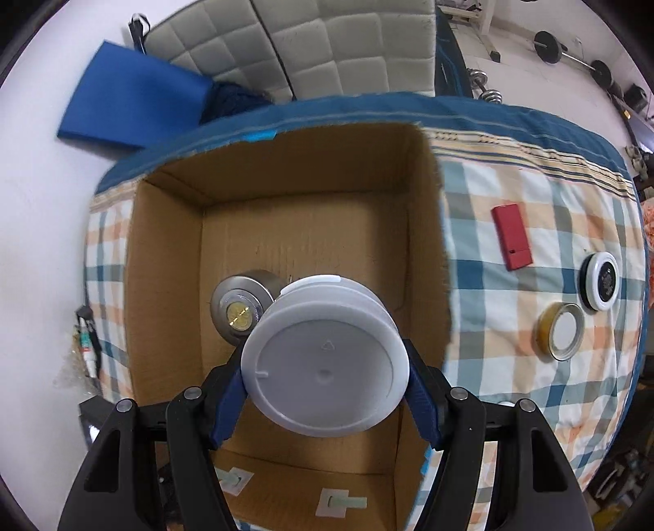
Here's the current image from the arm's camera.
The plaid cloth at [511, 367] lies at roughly 215 millimeters from the camera.
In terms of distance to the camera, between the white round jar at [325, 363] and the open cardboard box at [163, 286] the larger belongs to the open cardboard box.
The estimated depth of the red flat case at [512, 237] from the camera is 219 millimeters.
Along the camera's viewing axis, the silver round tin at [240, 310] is 219 millimeters out.
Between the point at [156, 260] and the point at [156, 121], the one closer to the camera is the point at [156, 260].
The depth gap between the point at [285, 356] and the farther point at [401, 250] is 158 millimeters.
